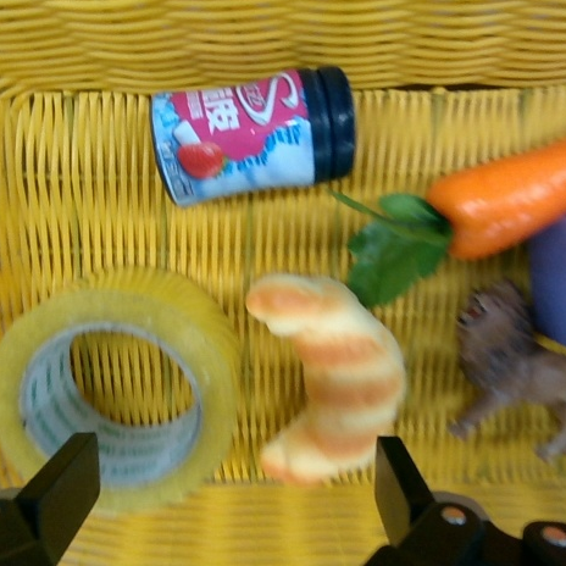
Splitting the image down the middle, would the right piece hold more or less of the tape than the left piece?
less

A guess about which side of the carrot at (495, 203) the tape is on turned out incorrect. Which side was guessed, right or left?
right

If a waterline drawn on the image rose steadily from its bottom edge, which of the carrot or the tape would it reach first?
the tape

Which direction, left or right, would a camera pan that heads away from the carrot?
left

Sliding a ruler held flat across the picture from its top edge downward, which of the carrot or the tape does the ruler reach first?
the carrot

